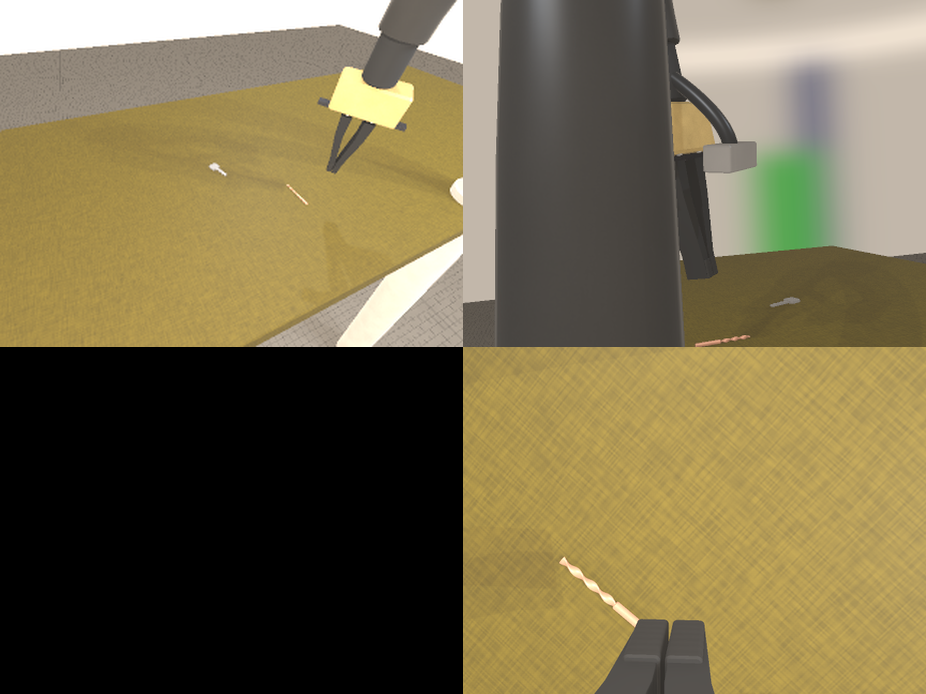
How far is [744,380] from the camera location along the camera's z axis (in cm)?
17.2

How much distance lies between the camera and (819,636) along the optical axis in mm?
176

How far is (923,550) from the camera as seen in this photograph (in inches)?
6.52

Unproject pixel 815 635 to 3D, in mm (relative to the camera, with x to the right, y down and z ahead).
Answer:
(57, 54, 176)

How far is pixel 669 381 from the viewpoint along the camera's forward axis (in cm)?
17.7

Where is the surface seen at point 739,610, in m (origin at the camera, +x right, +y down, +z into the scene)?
(0.022, 0.043, 0.181)

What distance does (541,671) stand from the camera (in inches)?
7.87

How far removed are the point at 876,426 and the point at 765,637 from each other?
0.11 m

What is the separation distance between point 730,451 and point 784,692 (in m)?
0.12

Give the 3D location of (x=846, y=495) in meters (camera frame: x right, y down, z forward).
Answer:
(0.068, -0.012, 0.169)

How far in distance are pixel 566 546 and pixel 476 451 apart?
0.215 feet

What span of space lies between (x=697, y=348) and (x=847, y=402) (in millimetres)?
72

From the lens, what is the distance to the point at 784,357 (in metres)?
0.17

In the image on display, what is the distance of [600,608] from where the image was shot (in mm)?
192

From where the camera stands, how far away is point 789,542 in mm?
175

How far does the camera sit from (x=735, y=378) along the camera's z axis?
172mm

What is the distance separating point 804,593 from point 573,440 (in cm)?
13.2
